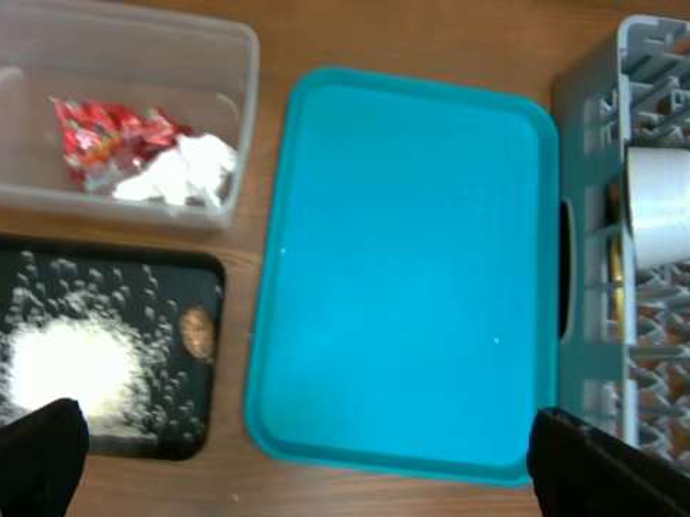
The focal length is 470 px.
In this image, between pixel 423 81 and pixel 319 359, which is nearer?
pixel 319 359

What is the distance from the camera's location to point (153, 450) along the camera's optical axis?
16.70 inches

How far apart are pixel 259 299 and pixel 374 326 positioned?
11.9 cm

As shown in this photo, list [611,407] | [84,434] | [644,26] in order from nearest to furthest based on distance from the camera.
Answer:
[84,434] → [611,407] → [644,26]

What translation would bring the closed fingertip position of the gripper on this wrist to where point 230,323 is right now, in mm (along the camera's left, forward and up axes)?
(106, 365, -31)

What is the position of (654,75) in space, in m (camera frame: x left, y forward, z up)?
(-0.341, 0.541, 0.203)

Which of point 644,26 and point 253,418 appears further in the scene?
point 644,26

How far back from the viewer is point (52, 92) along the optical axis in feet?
1.570

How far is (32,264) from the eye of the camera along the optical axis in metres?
0.440

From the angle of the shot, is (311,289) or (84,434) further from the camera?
(311,289)

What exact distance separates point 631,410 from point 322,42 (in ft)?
1.569

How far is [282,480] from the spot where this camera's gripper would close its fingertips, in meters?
0.388

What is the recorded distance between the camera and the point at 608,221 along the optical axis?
1.492 ft

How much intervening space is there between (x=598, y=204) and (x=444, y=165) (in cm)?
15.5

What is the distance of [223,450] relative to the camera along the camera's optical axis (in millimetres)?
434

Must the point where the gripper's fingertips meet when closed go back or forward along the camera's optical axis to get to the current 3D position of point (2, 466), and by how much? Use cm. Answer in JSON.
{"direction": "back", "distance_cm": 2.9}

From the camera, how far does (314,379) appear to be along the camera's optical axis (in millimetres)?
459

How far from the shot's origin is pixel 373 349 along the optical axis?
0.473 meters

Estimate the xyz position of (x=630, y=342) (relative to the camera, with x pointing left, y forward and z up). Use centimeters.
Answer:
(-24.0, 41.2, -7.1)

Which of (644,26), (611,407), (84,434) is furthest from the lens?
(644,26)

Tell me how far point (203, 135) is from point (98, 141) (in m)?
0.112

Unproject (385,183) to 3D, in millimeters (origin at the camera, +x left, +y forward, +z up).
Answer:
(-43, 512, 82)

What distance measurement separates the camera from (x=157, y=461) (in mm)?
423

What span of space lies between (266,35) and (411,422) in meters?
0.452

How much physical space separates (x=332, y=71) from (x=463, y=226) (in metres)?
0.222

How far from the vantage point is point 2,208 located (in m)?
0.445

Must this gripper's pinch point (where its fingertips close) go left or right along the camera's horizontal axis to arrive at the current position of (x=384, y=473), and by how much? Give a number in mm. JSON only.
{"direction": "right", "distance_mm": 46}
